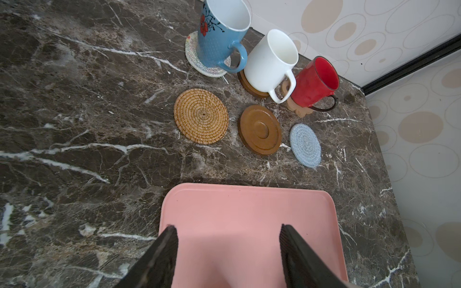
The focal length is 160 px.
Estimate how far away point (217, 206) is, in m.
0.271
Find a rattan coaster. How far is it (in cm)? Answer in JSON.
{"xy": [200, 111], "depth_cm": 30.7}
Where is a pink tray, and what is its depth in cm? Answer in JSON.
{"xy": [228, 220], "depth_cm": 27.3}
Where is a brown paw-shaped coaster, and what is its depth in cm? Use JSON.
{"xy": [301, 111], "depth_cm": 44.0}
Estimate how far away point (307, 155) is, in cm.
39.9
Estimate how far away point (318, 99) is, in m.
0.401
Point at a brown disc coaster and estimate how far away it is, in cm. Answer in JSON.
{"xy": [260, 132], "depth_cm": 35.5}
